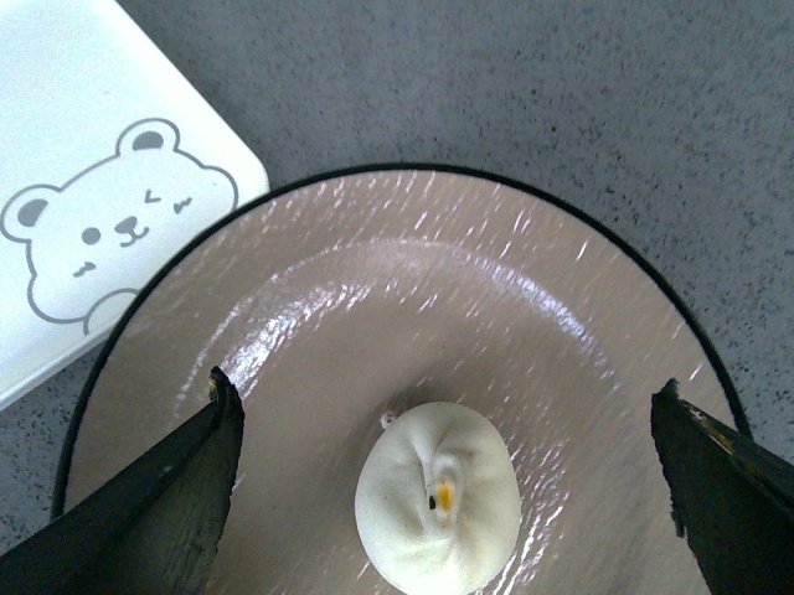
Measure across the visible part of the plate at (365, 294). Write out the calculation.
Actual span ≈ 20.0 cm
Edges: (91, 379), (729, 381)
Span in the image = √((729 − 91)² + (381 − 379)²) = 638 px
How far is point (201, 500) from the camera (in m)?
0.08
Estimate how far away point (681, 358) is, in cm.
15.9
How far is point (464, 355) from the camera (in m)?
0.18
